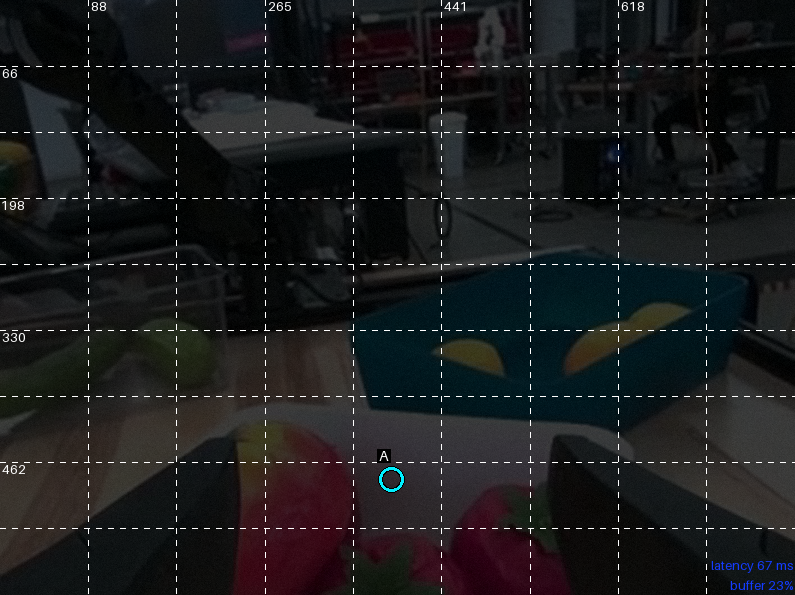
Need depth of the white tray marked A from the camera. About 36.3 cm
